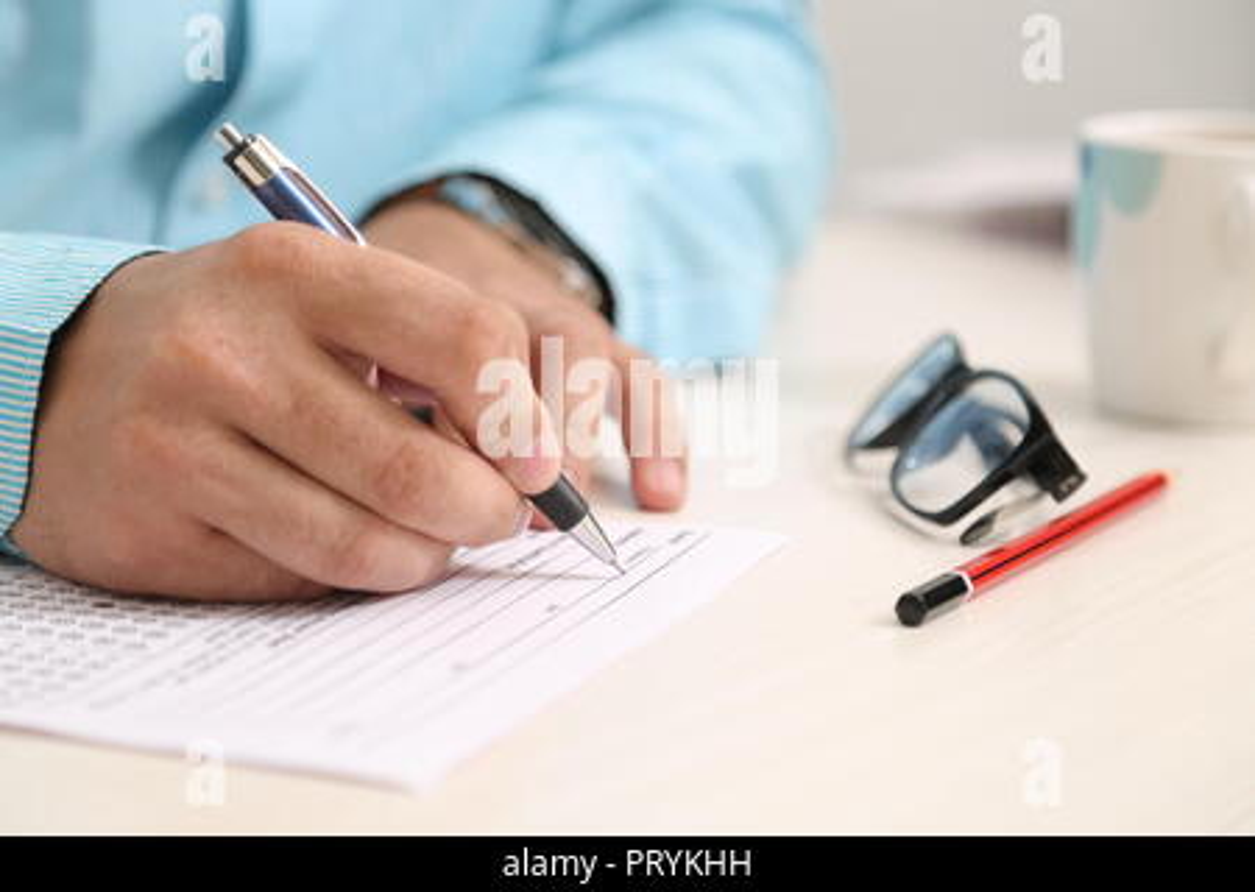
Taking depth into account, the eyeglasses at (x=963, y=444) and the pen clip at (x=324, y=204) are 209 millimetres apart.
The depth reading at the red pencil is 666 millimetres.
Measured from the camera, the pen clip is 660 millimetres away.
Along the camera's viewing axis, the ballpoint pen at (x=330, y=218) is 661 millimetres out.
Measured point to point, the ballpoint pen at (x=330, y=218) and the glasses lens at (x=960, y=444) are 206 millimetres apart.
